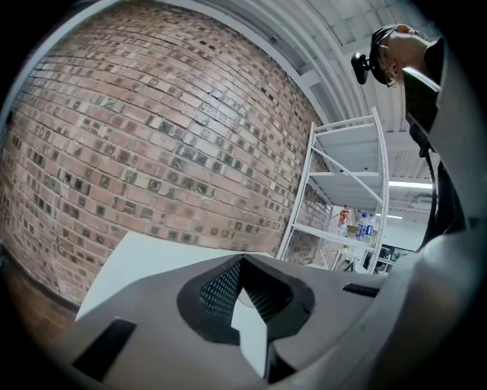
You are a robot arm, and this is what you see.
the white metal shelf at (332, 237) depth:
577 millimetres
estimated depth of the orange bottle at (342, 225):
621 millimetres
